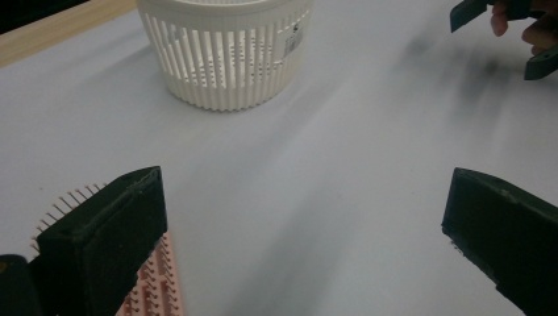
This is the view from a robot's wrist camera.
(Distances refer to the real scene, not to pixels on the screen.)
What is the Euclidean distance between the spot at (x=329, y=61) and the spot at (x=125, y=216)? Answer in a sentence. The distance of the spot at (x=329, y=61) from the spot at (x=125, y=216) is about 11.9 in.
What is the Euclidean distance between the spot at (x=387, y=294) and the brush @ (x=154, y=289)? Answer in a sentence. The distance of the spot at (x=387, y=294) from the brush @ (x=154, y=289) is about 5.6 in.
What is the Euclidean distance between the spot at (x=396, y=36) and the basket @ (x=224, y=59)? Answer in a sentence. The distance of the spot at (x=396, y=36) from the basket @ (x=224, y=59) is about 10.6 in.
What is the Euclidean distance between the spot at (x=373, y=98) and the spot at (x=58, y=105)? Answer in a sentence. The distance of the spot at (x=373, y=98) from the spot at (x=58, y=105) is about 11.7 in.
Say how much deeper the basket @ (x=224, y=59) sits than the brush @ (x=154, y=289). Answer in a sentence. With the brush @ (x=154, y=289) set to zero depth, the basket @ (x=224, y=59) sits at 2.0 in.
